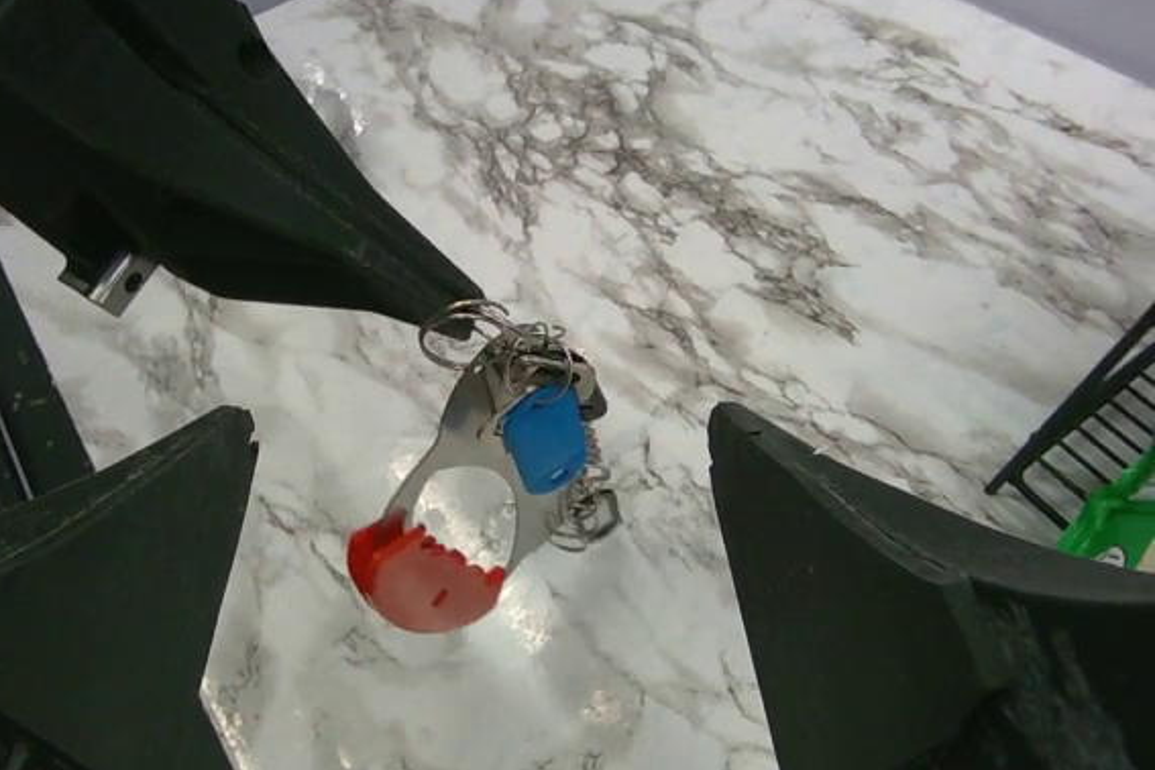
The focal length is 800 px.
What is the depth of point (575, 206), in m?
0.527
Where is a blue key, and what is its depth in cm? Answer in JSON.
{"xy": [546, 447], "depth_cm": 21.9}
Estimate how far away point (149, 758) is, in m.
0.106
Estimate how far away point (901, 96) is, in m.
0.567
